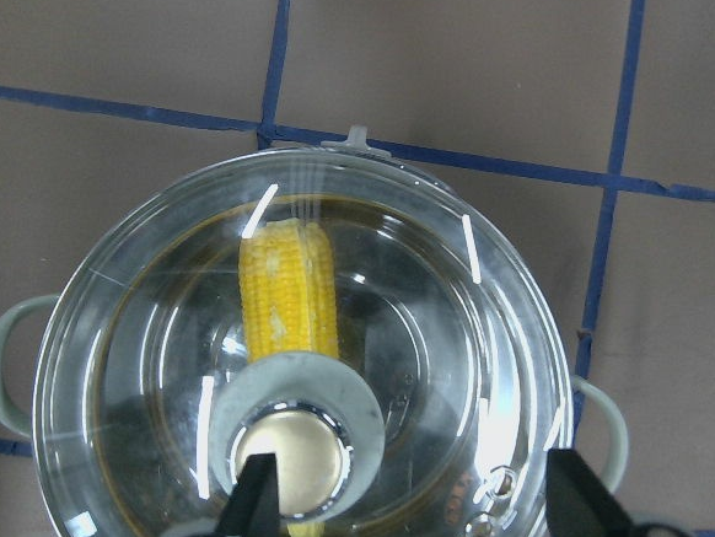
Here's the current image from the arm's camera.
* **the corn at x=288, y=297 range from camera:** 29.2 cm
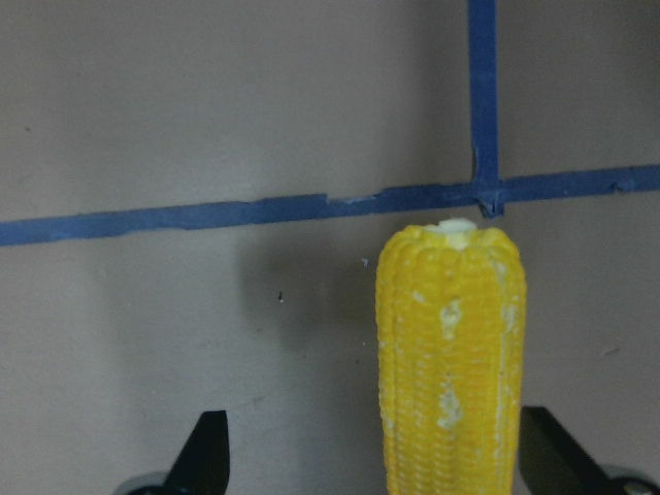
* **the surface at x=300, y=47 range from camera:** 15.8 cm
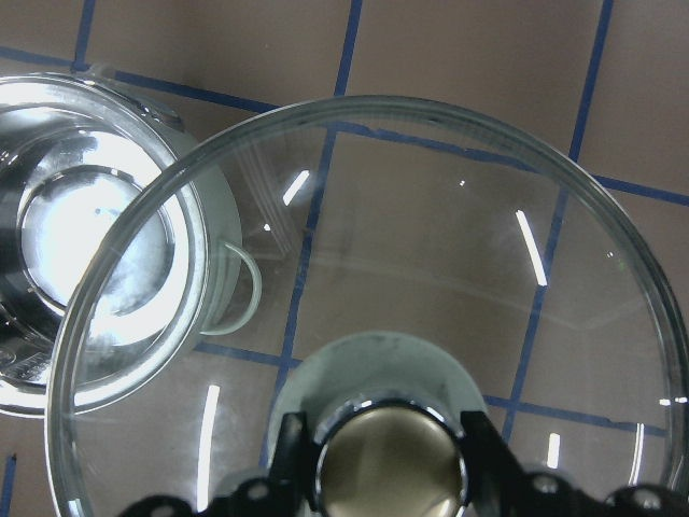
* **the surface at x=137, y=85 range from camera:** 46.1 cm
